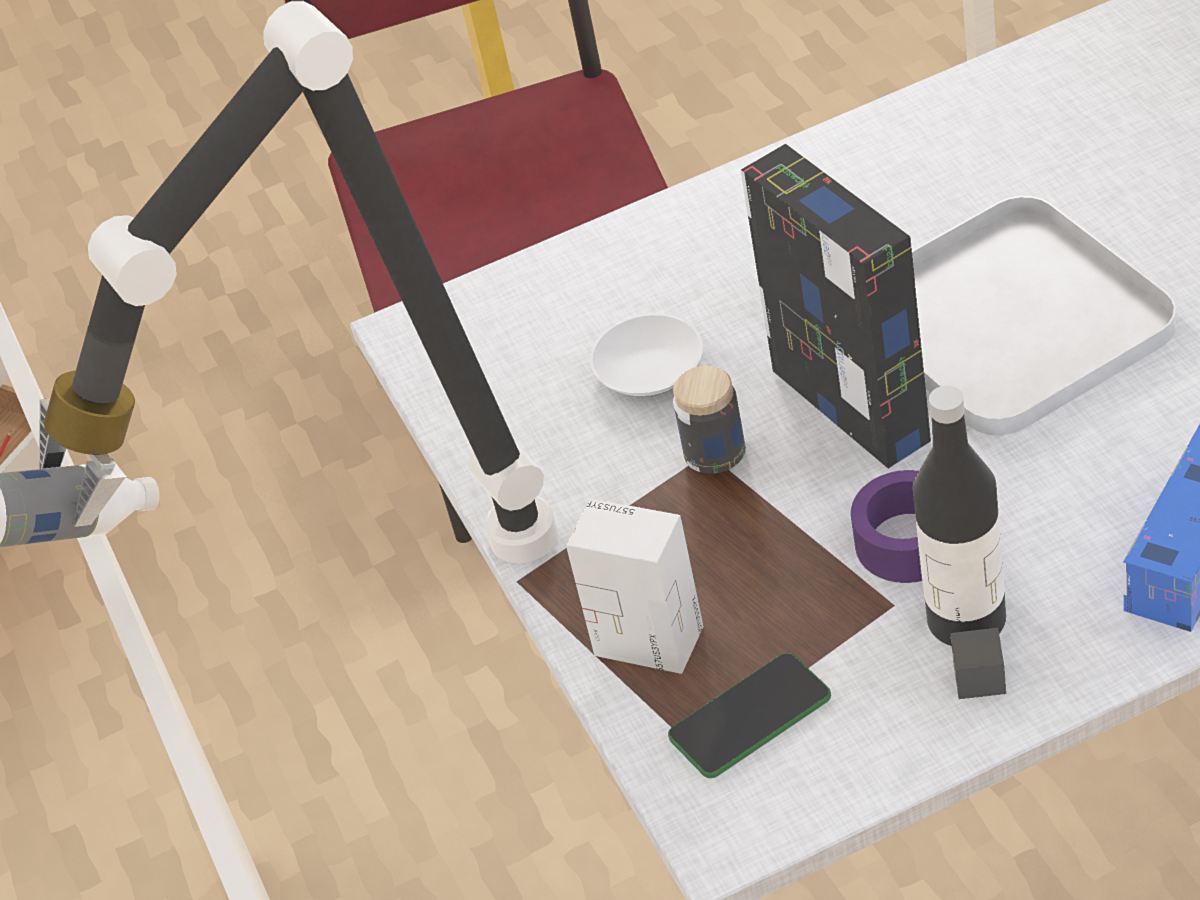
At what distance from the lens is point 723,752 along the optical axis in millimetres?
2356

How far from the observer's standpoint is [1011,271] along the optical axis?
2.752 metres

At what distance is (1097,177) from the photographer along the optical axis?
2.840m

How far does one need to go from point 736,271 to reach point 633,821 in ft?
2.811

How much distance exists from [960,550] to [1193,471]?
0.273 metres

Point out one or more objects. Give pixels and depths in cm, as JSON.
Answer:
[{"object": "box", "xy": [838, 303], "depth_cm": 247.6}, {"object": "jar", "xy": [708, 419], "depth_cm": 255.5}]

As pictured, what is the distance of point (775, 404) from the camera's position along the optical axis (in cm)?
267.4

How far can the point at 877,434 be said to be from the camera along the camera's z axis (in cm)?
256.0

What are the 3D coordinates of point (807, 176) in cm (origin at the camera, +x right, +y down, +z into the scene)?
(20.4, -26.9, 248.3)

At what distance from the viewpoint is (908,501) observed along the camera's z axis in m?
2.523

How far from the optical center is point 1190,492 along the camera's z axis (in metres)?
2.399

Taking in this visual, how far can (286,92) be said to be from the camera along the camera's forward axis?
6.852 ft

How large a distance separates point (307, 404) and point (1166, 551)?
1918mm

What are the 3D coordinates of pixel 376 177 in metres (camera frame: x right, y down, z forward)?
(-0.194, -0.237, 2.195)

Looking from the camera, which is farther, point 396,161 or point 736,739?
point 396,161

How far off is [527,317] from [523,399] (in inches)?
5.14

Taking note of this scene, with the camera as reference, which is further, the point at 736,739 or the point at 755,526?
the point at 755,526

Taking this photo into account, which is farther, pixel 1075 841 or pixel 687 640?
pixel 1075 841
